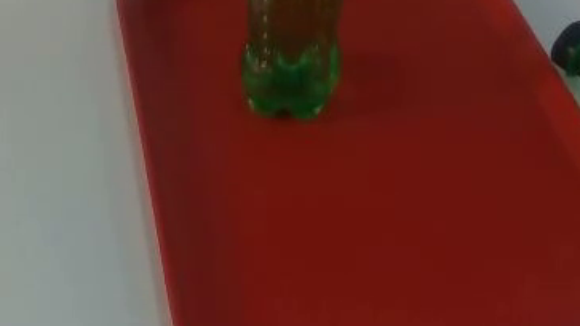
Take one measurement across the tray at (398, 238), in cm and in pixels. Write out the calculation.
Physical size ≈ 25.7 cm
Opposite edges: (150, 185), (576, 104)
Apparent size = √((576 − 150)² + (185 − 104)²) = 434 px
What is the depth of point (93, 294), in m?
0.508
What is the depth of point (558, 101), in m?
0.587
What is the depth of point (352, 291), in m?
0.503
